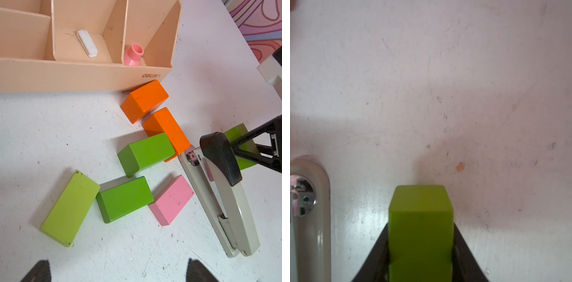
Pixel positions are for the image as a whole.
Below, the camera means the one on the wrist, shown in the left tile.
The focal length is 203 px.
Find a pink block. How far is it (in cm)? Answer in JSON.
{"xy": [172, 200], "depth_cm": 23.7}
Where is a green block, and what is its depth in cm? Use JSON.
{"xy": [123, 198], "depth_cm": 21.1}
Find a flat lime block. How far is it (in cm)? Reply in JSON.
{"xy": [70, 207], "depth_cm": 18.4}
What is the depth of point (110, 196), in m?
0.205
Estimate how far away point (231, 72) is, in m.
0.458
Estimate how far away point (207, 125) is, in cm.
34.6
